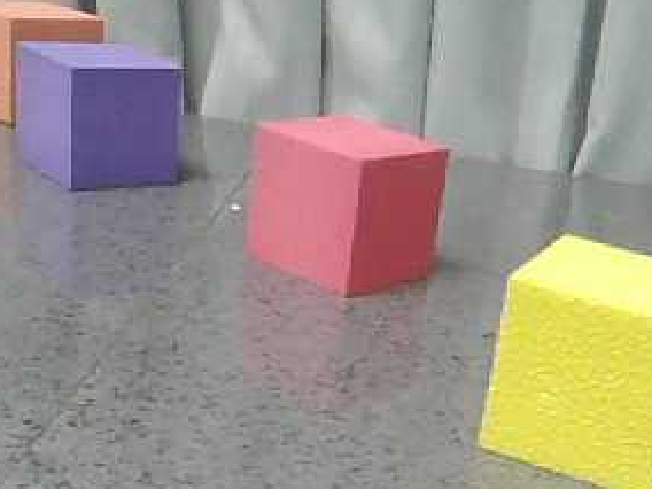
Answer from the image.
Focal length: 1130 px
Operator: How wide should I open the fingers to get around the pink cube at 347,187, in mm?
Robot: 82 mm.
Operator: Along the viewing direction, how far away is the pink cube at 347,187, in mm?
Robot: 465 mm.
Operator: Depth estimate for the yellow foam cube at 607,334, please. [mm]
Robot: 340 mm.
